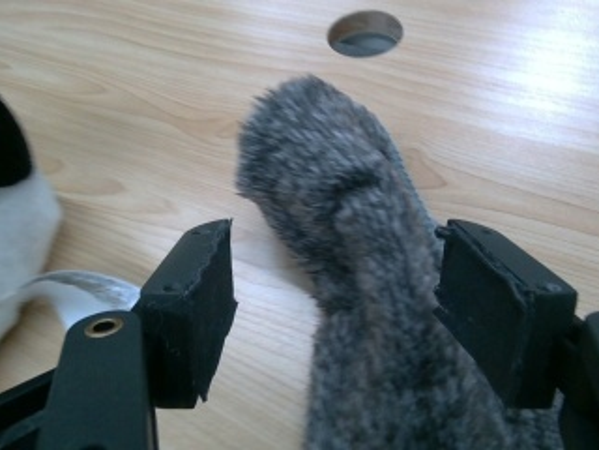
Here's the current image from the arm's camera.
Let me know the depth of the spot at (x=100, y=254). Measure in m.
I'd estimate 0.211 m.

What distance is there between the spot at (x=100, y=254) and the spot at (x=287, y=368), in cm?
I get 11.6 cm.

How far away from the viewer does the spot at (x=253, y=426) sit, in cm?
It's 15.8 cm away.

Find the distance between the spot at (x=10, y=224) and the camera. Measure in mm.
That's 178 mm.

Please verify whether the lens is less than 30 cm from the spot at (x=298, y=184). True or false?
true

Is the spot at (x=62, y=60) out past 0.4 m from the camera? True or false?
false

